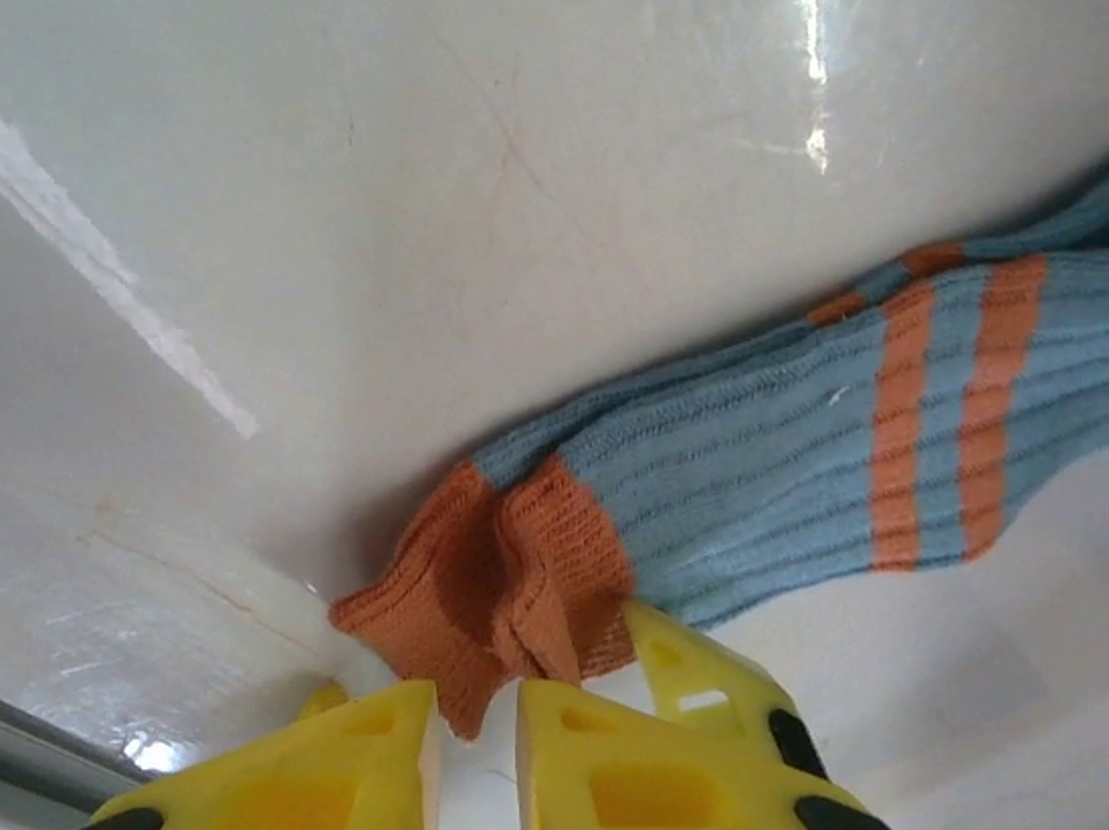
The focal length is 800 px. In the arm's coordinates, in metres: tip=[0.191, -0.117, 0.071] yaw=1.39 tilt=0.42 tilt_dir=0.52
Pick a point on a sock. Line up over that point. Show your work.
Sock: pixel (459, 576)
Spot straight below the gripper: (379, 410)
Gap right in the image ≈ 0.010 m
Gap up in the image ≈ -0.039 m
Image right, in the arm's axes = (cos(yaw), sin(yaw)) = (cos(1.39), sin(1.39)) = (0.180, 0.984)
Image up, in the arm's axes = (-sin(yaw), cos(yaw)) = (-0.984, 0.180)
Move = gap right × image right + gap up × image up = 0.010 × (0.180, 0.984) + (-0.039) × (-0.984, 0.180) = (0.040, 0.003) m
New position = tip + move = (0.191, -0.117) + (0.040, 0.003) = (0.231, -0.114) m
Length of the move = √(0.040² + 0.003²) = 0.040 m
Lined up before moving (within 0.02 m)? 0.040 ≥ 0.02, so no
